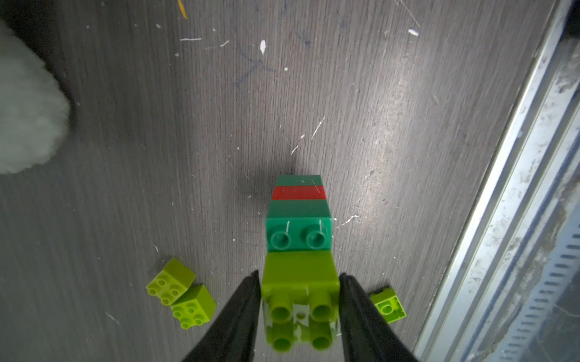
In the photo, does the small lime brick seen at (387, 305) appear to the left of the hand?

No

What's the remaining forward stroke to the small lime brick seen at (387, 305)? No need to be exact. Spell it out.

Three inches

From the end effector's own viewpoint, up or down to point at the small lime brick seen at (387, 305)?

Down

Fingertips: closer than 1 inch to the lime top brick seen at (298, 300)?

Yes

